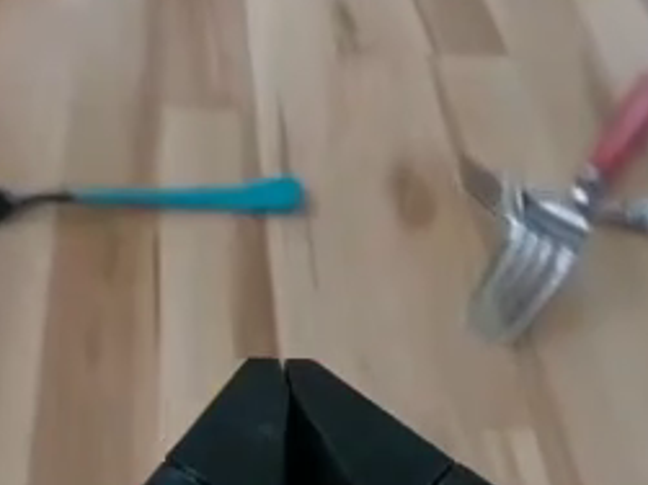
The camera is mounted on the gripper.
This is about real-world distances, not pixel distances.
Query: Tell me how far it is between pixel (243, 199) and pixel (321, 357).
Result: ~8 centimeters
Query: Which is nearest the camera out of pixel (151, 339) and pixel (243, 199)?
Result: Pixel (151, 339)
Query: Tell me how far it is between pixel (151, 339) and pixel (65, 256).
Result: ~5 centimeters
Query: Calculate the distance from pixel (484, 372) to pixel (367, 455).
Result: ~25 centimeters
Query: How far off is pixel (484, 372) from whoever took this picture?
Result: ~32 centimeters
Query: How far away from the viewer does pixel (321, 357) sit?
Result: ~32 centimeters
